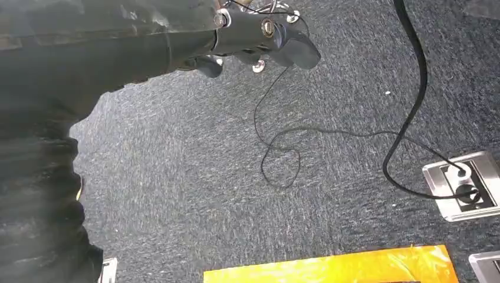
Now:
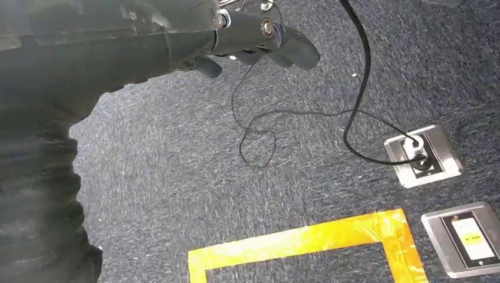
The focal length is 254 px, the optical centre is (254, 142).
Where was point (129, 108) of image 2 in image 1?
[150, 118]
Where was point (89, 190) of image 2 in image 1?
[107, 198]
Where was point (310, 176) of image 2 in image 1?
[337, 200]
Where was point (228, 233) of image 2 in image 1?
[246, 255]
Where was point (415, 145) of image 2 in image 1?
[461, 174]
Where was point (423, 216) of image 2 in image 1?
[471, 256]
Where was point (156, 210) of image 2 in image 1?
[173, 224]
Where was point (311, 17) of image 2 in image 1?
[340, 30]
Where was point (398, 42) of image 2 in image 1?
[438, 58]
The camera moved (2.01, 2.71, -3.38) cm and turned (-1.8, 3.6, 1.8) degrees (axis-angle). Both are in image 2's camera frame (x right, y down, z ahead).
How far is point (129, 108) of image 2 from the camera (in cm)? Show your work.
Match in image 1: (150, 118)
Lens distortion: small
With the camera's turn undone = (150, 118) rotated by (1.8, -3.6, -1.8) degrees = (130, 113)
Shift in y = 113 - 108 = 5 px, too small to triangulate
Depth by eye ≈ 109.9 cm
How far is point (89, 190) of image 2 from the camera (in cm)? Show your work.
Match in image 1: (107, 198)
Lens distortion: small
With the camera's turn undone = (107, 198) rotated by (1.8, -3.6, -1.8) degrees = (88, 197)
Shift in y = 197 - 190 = 7 px, too small to triangulate
Depth by eye ≈ 109.3 cm
